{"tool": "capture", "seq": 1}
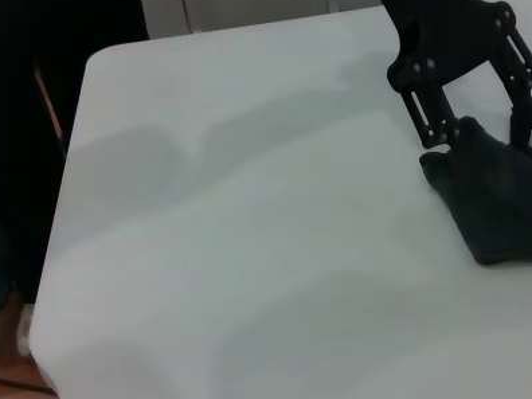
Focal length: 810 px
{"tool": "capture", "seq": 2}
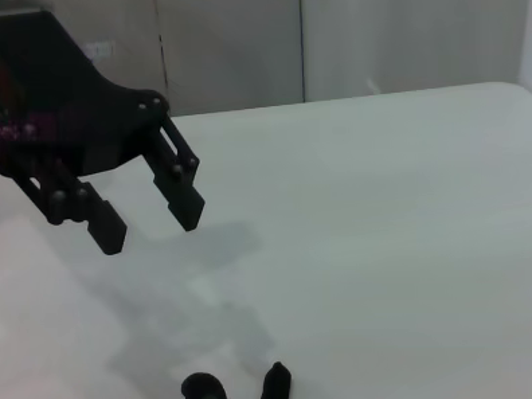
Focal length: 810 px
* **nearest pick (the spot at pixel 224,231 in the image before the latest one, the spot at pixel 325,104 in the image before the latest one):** the spot at pixel 224,231 in the image before the latest one
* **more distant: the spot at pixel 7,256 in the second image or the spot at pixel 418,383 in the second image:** the spot at pixel 7,256 in the second image
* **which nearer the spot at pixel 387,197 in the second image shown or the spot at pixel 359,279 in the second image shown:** the spot at pixel 359,279 in the second image shown
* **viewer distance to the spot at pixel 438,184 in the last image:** 64.3 cm
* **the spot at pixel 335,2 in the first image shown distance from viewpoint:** 186.2 cm
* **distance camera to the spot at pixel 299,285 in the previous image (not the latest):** 47.0 cm
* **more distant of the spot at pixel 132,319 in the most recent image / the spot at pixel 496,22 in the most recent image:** the spot at pixel 496,22 in the most recent image
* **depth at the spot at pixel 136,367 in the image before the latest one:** 43.6 cm
